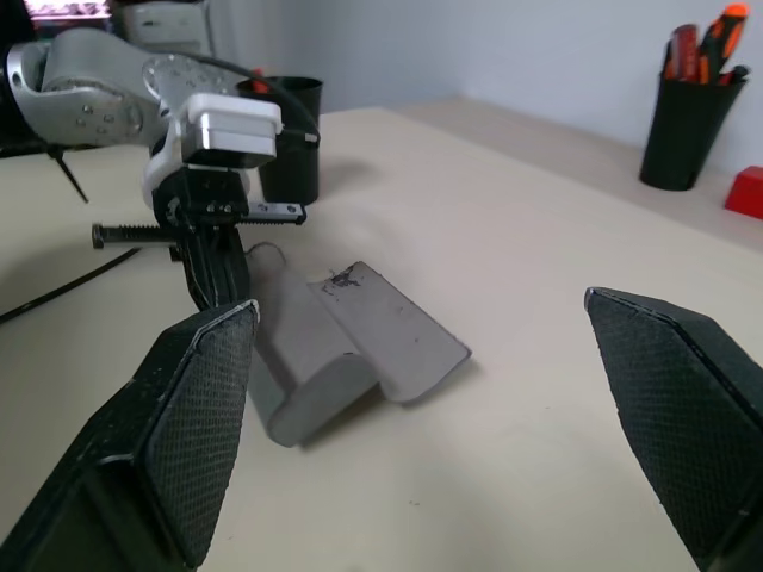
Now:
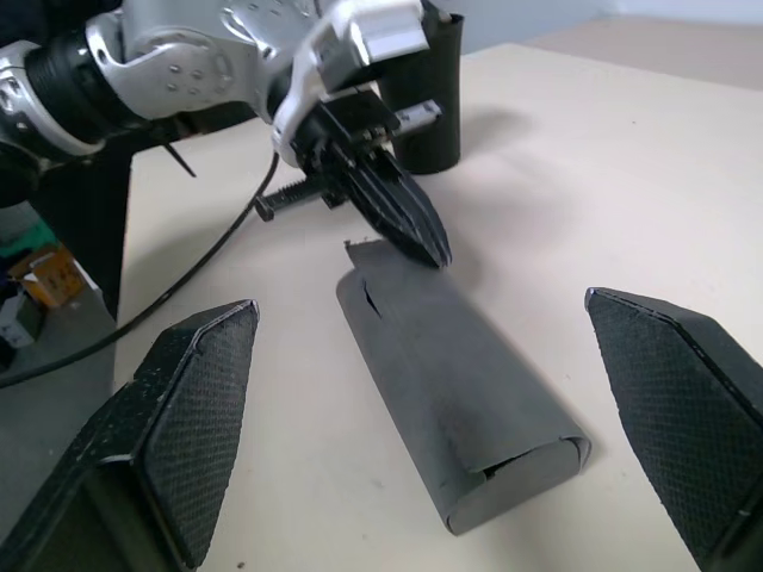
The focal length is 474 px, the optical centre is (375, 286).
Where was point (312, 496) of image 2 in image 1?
hidden
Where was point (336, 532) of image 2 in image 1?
hidden
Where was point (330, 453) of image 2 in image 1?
hidden
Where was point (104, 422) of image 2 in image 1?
on the gripper
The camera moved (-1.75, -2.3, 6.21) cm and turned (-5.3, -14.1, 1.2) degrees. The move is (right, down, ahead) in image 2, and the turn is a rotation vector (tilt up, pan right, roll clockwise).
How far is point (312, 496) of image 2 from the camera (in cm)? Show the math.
In image 1: hidden, so can't triangulate
Depth ≈ 20.4 cm
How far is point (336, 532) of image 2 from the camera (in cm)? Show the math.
In image 1: hidden, so can't triangulate
Depth ≈ 18.9 cm
